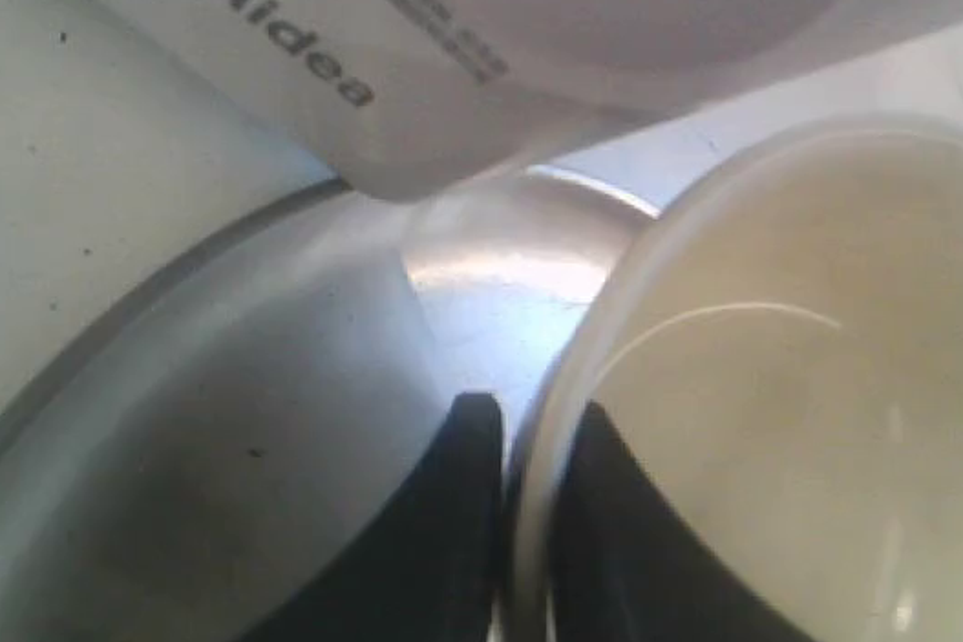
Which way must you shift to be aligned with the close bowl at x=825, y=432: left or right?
right
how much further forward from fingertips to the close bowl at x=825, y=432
4.0 centimeters
